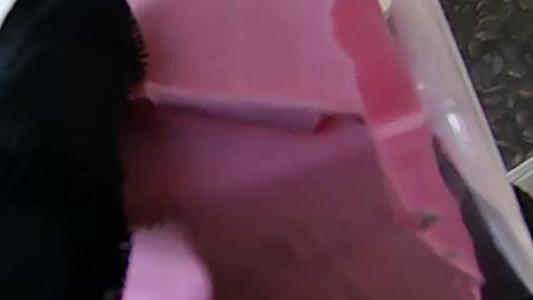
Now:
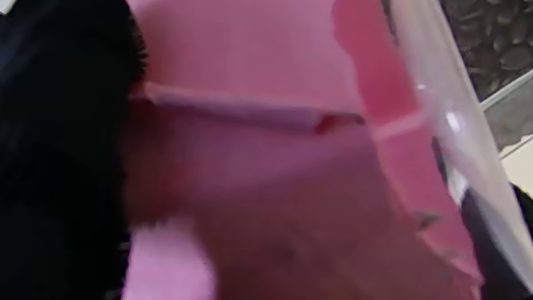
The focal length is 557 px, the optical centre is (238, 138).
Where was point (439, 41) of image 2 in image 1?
on the gripper
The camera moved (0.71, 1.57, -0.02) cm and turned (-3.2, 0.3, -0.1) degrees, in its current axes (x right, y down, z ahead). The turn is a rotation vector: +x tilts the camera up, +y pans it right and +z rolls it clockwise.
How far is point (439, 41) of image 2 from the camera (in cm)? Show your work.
Same point in image 1: it moves with the camera, so can't triangulate
Depth by eye: about 9.4 cm
